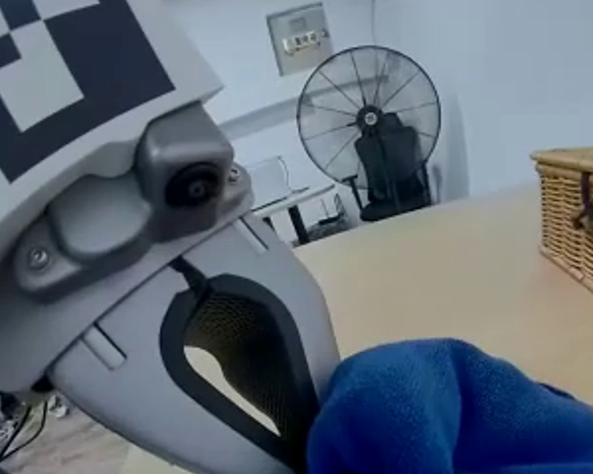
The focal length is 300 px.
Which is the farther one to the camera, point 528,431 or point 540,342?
point 540,342

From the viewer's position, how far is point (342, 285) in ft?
1.106

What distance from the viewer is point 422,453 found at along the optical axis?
0.065 metres

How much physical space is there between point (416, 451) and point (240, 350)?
3.19 inches

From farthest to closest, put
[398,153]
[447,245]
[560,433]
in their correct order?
[398,153] → [447,245] → [560,433]

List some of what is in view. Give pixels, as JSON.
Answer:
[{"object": "cloth", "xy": [461, 433]}]

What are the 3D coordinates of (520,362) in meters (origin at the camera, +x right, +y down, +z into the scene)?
(0.122, 0.066, 0.124)

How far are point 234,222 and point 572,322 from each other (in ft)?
0.661

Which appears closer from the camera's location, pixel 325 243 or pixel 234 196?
pixel 234 196

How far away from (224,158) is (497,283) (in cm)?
22.8

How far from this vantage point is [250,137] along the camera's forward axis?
273.0cm

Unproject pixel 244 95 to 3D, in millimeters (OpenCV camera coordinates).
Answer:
(-473, -1157, 2642)

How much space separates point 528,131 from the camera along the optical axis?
934mm

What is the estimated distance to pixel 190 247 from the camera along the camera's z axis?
10.9 cm

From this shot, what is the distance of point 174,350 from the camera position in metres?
0.092

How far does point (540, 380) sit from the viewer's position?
0.106 meters

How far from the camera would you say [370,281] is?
31.6 centimetres

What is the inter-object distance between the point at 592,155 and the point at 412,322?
0.195m
